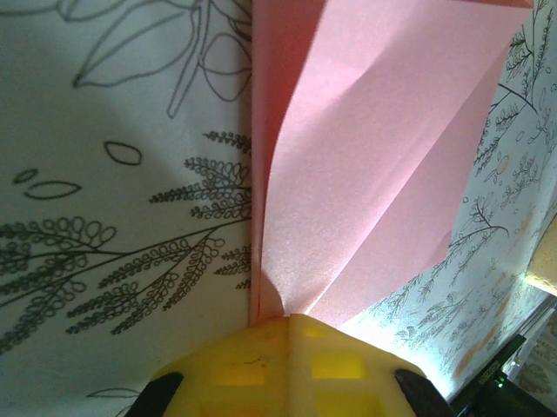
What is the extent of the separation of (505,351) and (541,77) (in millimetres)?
378

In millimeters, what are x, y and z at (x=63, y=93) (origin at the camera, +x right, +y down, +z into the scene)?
(-27, -14, 42)

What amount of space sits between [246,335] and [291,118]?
5.0 cm

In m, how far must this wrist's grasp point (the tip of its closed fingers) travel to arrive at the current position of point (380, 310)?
0.051

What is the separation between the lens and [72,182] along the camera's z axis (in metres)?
0.046

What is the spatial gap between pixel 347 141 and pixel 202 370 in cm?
5.5

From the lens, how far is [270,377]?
0.061m

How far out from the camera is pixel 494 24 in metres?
0.090

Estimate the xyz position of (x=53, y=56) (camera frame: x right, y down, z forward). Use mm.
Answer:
(-27, -18, 40)

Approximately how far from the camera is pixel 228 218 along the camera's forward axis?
0.066 m

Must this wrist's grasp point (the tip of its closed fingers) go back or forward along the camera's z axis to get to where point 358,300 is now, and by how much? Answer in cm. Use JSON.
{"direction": "forward", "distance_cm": 1.8}

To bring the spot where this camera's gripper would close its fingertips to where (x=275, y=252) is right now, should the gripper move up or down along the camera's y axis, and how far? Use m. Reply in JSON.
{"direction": "up", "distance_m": 0.025}

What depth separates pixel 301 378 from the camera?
0.061m

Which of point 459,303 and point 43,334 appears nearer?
point 43,334

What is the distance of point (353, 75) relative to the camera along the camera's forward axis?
0.066 meters

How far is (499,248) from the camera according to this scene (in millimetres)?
201

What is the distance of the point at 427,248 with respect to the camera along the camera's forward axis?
13.0cm

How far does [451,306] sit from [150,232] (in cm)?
18.1

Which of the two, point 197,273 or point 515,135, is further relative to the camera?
point 515,135

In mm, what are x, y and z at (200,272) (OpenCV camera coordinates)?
(-16, 13, 67)

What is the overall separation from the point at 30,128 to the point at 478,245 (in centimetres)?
18.7

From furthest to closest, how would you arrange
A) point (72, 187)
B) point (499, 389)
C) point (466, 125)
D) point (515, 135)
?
point (499, 389) > point (515, 135) > point (466, 125) > point (72, 187)

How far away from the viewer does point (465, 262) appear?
0.170m

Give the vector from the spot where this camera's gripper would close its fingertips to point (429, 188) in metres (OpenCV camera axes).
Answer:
(0.046, -0.041, 0.015)

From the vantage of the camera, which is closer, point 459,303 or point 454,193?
point 454,193

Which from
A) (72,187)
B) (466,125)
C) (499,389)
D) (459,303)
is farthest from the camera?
(499,389)

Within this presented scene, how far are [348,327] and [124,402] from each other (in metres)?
0.074
